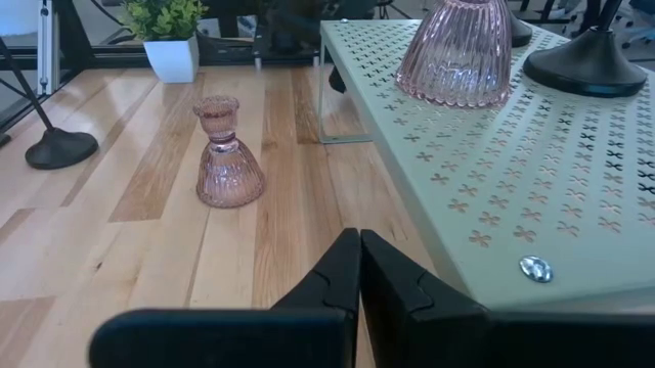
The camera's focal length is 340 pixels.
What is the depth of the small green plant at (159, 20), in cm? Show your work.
Real span: about 10.5 cm
Opposite edges: (123, 20), (198, 20)
Span in pixels = 198 - 123 = 75 px
Distance from the camera = focal length * real span / span in pixels = 340 * 10.5 / 75 = 47.6 cm
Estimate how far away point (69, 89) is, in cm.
51.2
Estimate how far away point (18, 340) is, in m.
0.213
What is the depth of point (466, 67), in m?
0.181
